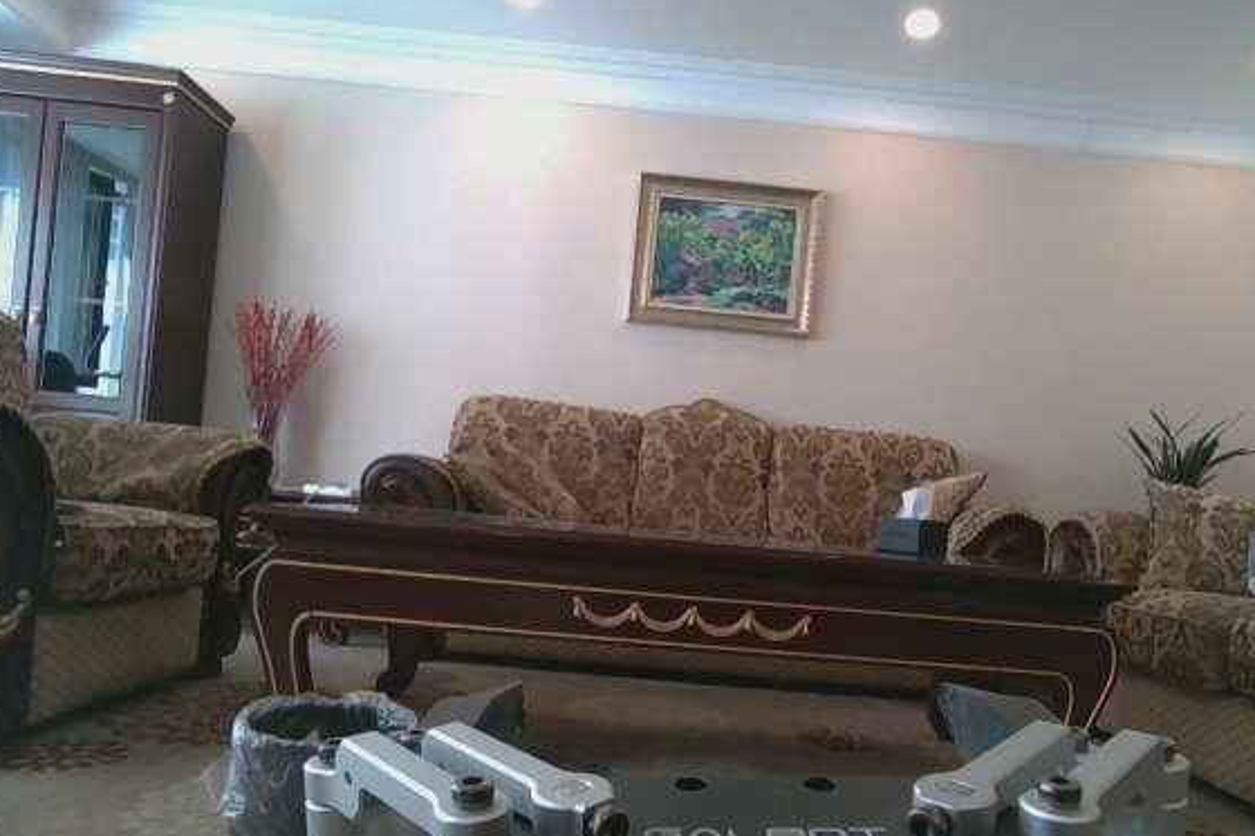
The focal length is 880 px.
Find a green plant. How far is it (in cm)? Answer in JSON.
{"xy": [1177, 460], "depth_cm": 356.1}
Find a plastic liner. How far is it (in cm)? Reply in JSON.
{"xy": [270, 760], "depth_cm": 101.5}
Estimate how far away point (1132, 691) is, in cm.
231.2
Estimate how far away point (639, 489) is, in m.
3.456
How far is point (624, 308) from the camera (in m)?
3.777
